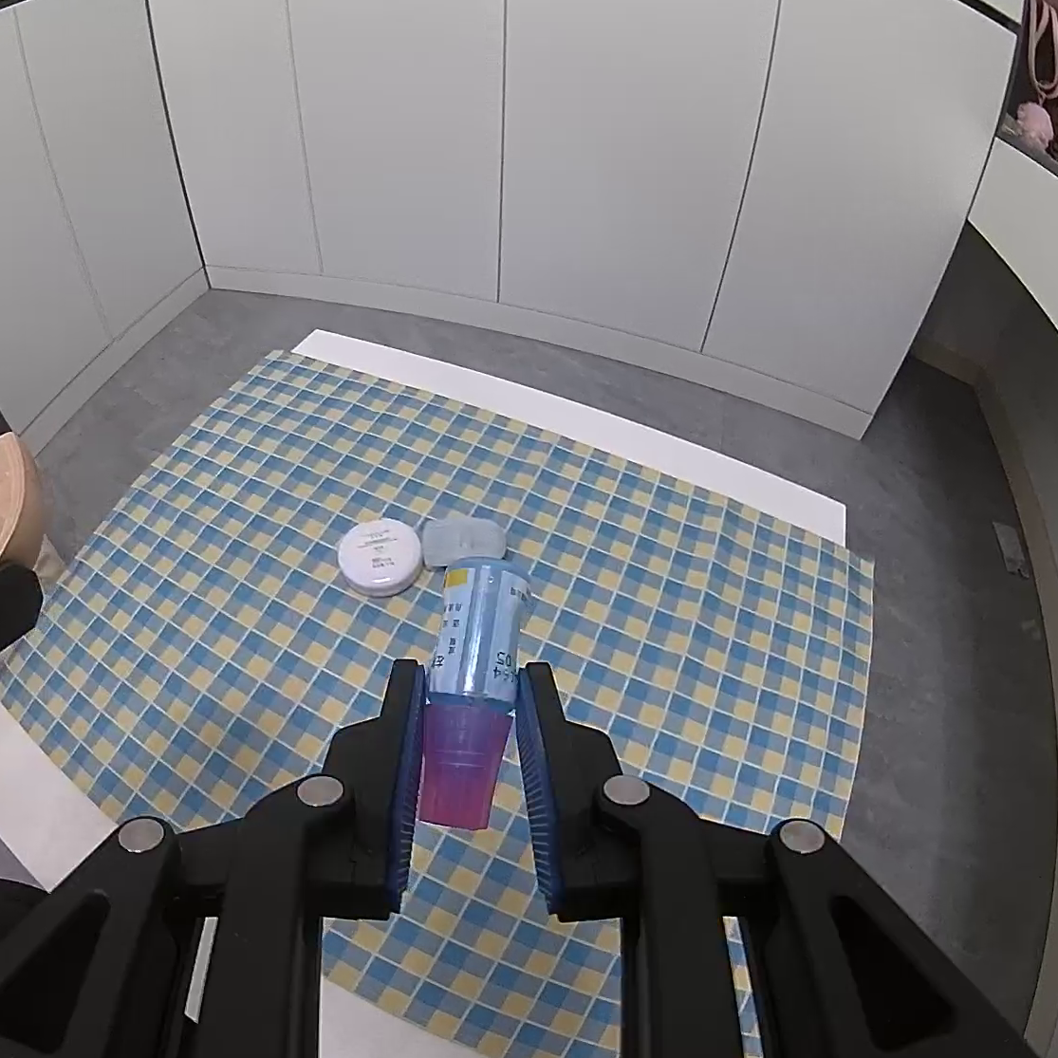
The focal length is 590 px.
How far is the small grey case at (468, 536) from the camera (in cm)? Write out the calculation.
Actual size ≈ 5.8 cm
Edges: (422, 545), (505, 530)
Size in pixels = sqrt((505 - 422)^2 + (545 - 530)^2) = 84 px
Distance from the camera = focal length * actual size / size in pixels = 590 * 5.8 / 84 = 40.7 cm
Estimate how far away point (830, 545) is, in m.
0.402
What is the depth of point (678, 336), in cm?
115.1
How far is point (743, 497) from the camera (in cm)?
43.3
